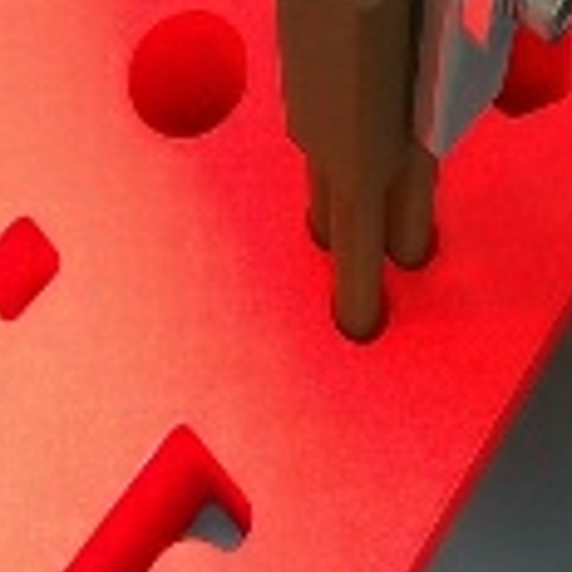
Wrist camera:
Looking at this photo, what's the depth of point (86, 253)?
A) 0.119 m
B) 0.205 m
B
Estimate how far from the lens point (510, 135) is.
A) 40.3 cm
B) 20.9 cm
B
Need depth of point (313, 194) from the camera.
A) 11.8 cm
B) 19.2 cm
B
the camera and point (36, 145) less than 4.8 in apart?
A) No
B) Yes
A
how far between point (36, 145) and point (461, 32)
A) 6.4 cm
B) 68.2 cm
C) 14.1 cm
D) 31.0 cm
C
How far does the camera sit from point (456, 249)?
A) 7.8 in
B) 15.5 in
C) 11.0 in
A
